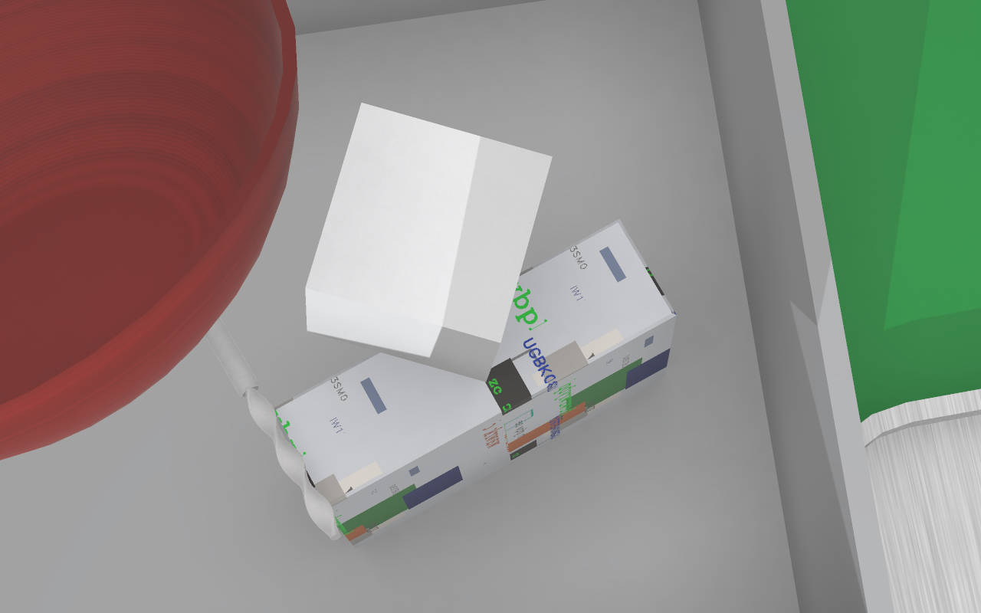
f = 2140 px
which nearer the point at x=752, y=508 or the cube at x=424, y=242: the cube at x=424, y=242
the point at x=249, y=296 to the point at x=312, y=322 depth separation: 93 mm
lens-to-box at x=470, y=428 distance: 487 mm
